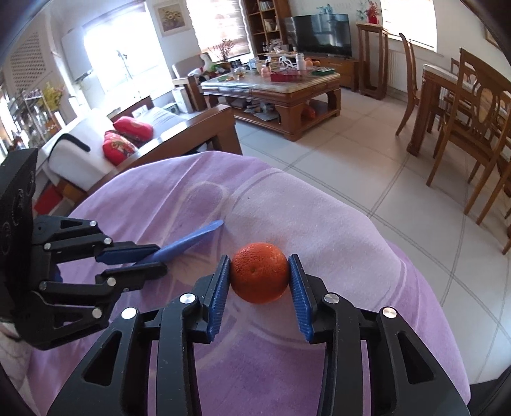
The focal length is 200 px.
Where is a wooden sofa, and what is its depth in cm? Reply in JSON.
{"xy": [178, 134], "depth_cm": 73.1}
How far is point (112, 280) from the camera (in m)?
0.114
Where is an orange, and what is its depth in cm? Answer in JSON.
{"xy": [259, 272], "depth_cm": 10.6}
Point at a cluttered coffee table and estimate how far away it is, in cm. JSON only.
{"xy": [281, 86], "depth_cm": 123.6}
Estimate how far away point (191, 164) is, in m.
0.228
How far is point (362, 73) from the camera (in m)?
1.903
